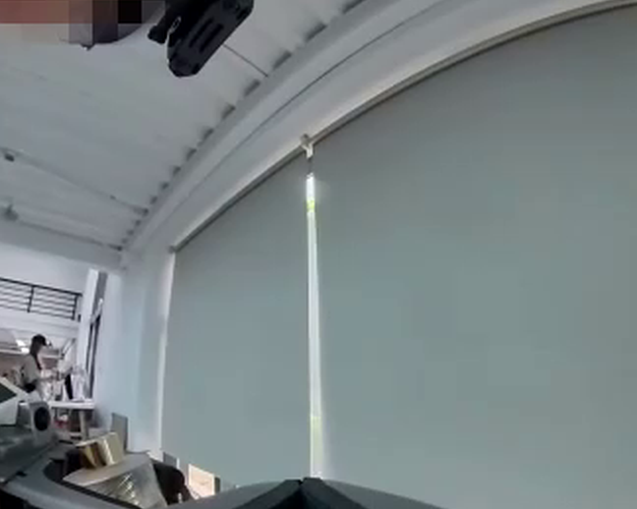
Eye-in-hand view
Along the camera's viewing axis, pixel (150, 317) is 238 cm out.
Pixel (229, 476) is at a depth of 129 cm.
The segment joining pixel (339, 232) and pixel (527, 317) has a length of 84 cm.
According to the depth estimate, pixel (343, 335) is 116 cm from the camera.
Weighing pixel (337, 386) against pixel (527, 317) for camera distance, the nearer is pixel (527, 317).
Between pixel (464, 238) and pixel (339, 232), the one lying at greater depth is pixel (339, 232).
